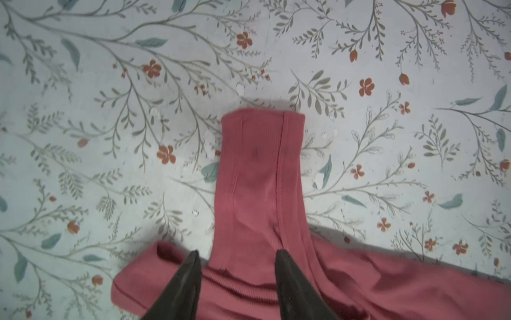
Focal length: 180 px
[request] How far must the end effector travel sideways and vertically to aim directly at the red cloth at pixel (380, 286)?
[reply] 145 millimetres right, 103 millimetres down.
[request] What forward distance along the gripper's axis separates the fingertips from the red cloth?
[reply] 46 millimetres.
